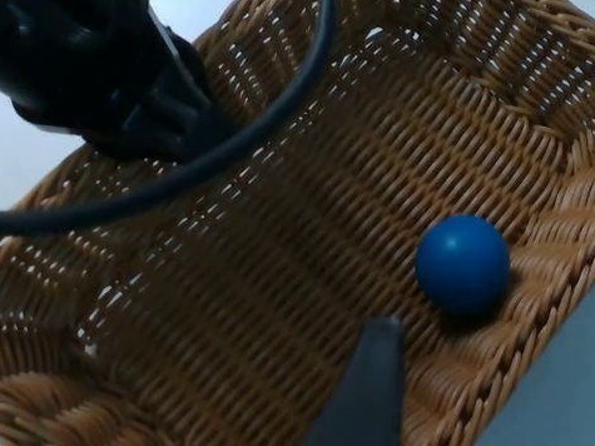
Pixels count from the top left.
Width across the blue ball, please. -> 1.6 inches
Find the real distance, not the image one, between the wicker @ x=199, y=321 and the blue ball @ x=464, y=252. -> 5.1 inches
